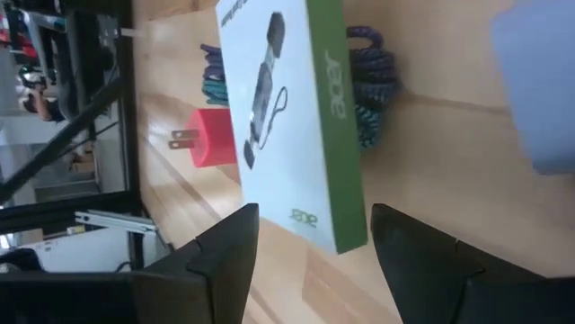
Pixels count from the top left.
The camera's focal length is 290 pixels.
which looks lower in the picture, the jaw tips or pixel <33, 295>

Pixel <33, 295> is lower in the picture.

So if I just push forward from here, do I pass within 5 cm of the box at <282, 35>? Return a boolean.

false

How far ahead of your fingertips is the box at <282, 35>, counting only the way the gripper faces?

1.6 cm along the approach axis.

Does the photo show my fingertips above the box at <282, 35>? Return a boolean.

False.

